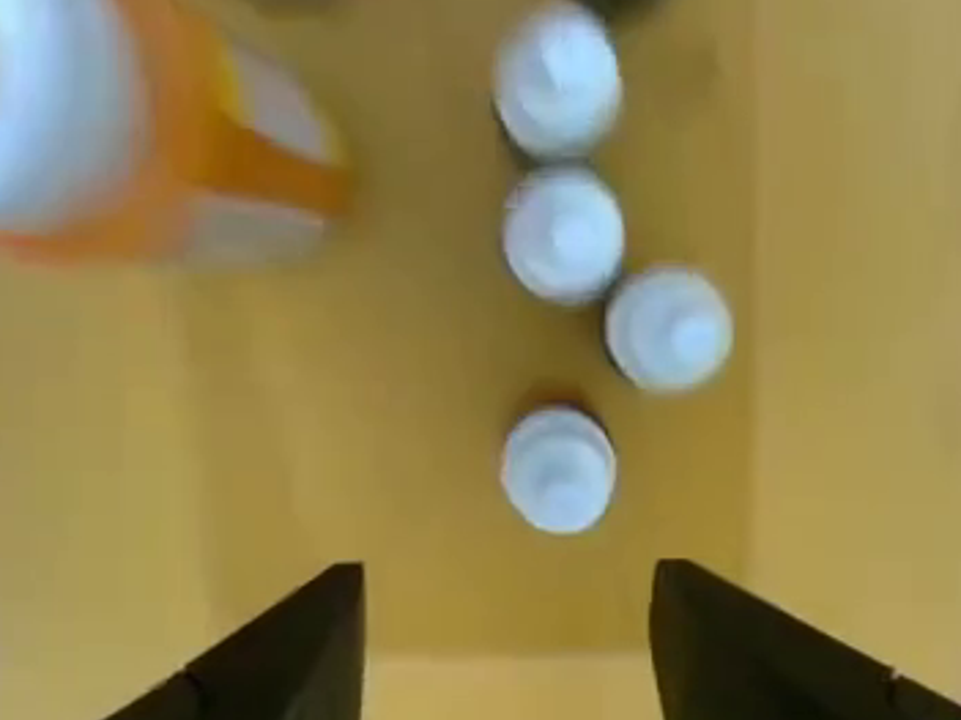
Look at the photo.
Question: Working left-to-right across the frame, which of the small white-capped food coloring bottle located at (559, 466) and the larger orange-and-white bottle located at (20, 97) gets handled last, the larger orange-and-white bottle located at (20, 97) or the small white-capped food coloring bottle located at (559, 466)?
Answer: The small white-capped food coloring bottle

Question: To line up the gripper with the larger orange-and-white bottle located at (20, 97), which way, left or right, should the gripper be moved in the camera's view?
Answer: Left

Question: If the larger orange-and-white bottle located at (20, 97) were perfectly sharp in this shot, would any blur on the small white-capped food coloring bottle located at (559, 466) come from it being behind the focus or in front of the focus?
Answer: Behind the focus

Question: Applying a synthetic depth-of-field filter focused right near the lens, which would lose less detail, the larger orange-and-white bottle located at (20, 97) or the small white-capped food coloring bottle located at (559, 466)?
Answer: The larger orange-and-white bottle

